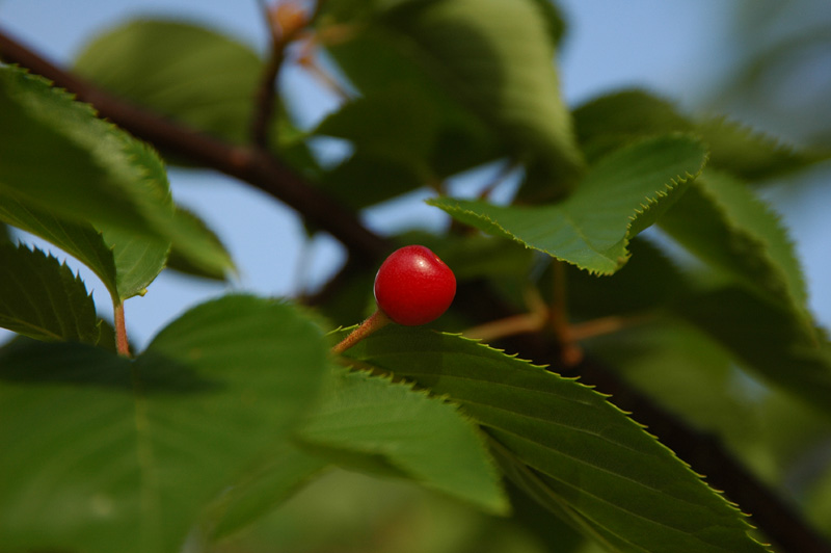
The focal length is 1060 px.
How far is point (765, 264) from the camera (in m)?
0.162
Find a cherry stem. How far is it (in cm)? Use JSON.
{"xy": [363, 331], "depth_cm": 13.1}
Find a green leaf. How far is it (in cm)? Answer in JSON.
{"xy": [596, 205], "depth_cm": 14.8}
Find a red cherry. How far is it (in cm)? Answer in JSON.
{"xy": [413, 286], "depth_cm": 12.7}
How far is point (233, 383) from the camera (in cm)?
10.5
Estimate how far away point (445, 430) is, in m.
0.114
